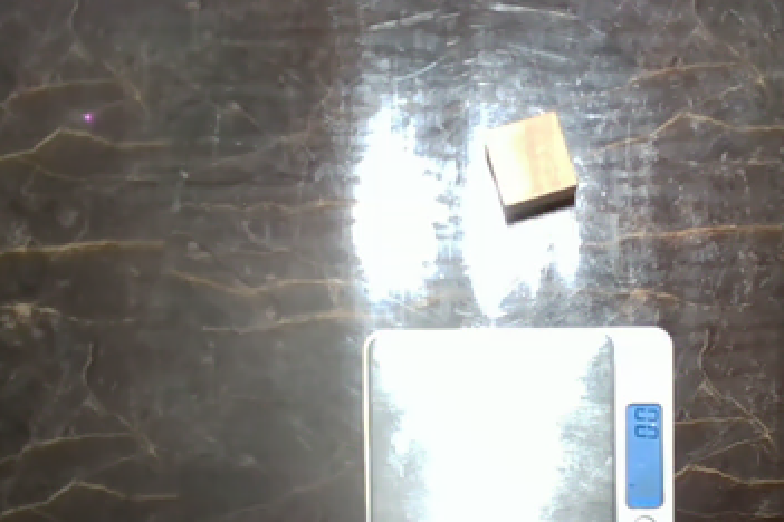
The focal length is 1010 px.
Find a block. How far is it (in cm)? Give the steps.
Pixel: (526, 148)
Endpoints: (495, 176), (568, 155)
Apparent size = √((568 - 495)² + (176 - 155)²) = 76 px
Actual size ≈ 2.9 cm
Depth = focal length × actual size / apparent size = 1010 × 2.9 / 76 = 38.5 cm
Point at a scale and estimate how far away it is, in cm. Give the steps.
Pixel: (517, 416)
Endpoints: (367, 458), (671, 455)
Apparent size = √((671 - 367)² + (458 - 455)²) = 304 px
Actual size ≈ 12.6 cm
Depth = focal length × actual size / apparent size = 1010 × 12.6 / 304 = 41.9 cm
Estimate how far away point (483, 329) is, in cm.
42.0
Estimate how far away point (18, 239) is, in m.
0.423
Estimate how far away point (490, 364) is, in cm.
41.9
